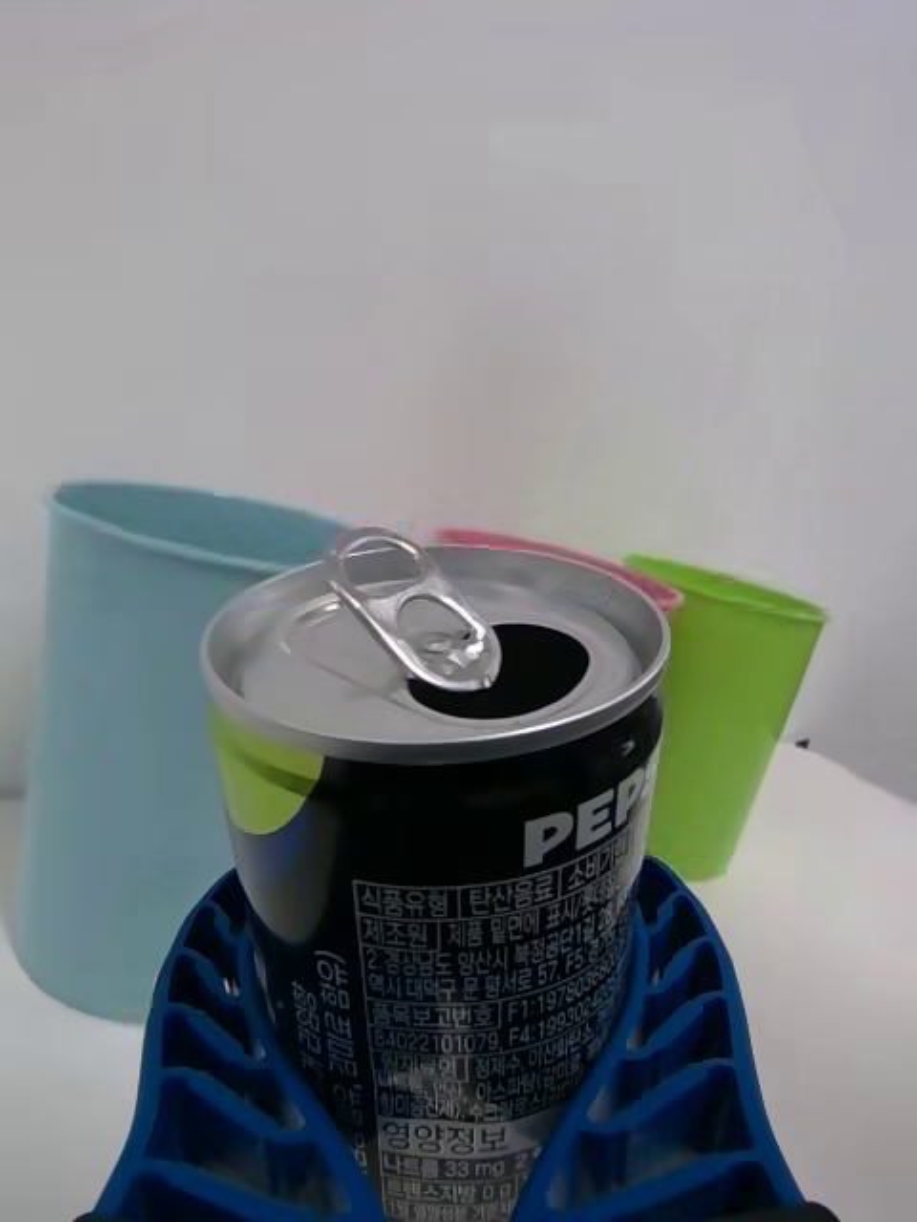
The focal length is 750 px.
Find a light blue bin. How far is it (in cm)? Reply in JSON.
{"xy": [115, 745], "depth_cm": 30.5}
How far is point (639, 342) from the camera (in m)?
0.619
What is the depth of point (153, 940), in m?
0.331
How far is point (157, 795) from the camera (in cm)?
31.1
